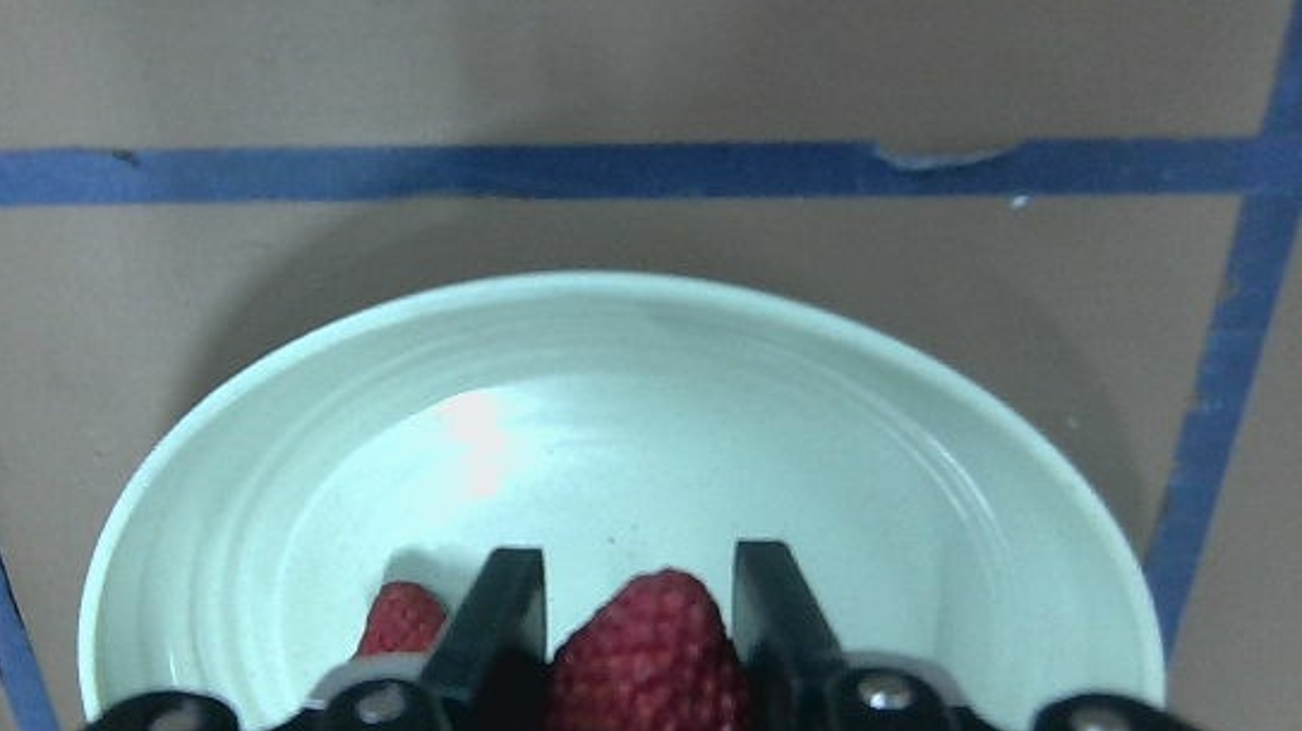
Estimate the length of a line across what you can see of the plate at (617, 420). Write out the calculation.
Physical span ≈ 15.8 cm
Edges: (121, 500), (1096, 500)
Apparent span = 1096 − 121 = 975 px
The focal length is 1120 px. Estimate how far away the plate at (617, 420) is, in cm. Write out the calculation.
Depth = focal length × physical span ÷ apparent span = 1120 × 15.8 ÷ 975 = 18.1 cm
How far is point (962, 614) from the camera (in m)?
0.21
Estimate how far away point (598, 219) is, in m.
0.18
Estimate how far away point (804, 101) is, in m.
0.17
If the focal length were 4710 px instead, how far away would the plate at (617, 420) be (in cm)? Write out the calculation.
Depth = focal length × physical span ÷ apparent span = 4710 × 15.8 ÷ 975 = 76.3 cm
